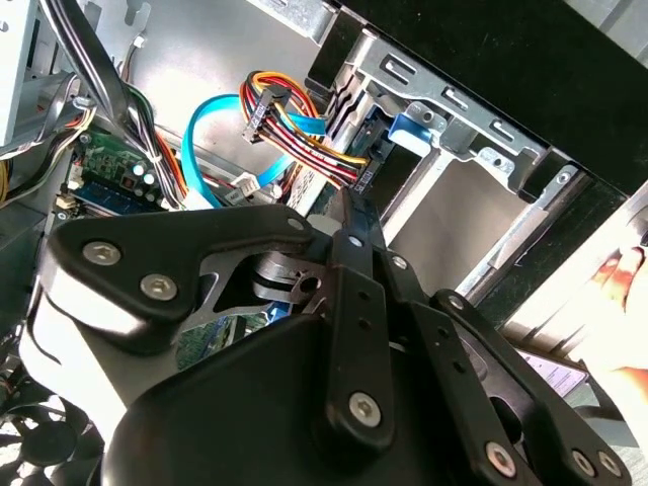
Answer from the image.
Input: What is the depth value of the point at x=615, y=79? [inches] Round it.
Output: 5
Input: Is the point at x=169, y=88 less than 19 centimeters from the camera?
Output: Nope
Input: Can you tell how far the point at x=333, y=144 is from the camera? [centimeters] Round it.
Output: 17
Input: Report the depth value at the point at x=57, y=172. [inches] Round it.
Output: 12
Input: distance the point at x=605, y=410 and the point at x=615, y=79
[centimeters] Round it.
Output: 74
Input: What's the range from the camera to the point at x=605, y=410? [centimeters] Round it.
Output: 67
